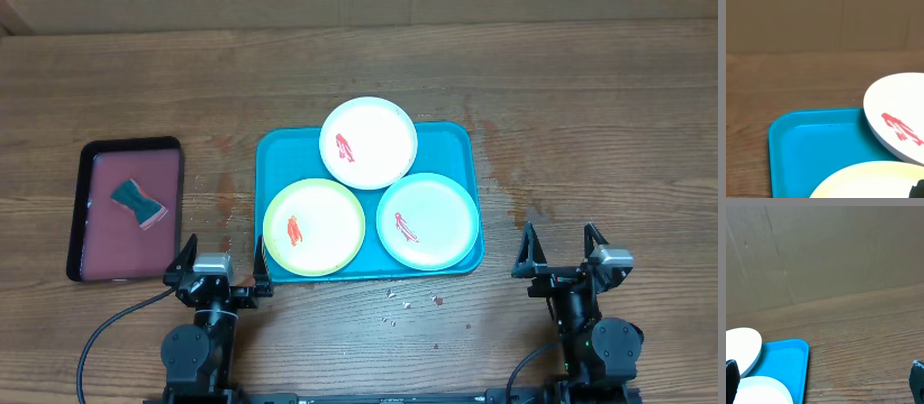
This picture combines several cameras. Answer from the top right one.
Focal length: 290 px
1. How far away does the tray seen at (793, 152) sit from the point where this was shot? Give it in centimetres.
about 34.7 centimetres
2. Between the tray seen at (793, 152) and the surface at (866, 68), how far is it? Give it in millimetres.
about 285 millimetres
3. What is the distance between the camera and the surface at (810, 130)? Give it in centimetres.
about 38.7 centimetres
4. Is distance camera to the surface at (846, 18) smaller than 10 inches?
no
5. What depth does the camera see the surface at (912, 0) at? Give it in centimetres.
about 62.1 centimetres
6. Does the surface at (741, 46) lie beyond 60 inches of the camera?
no
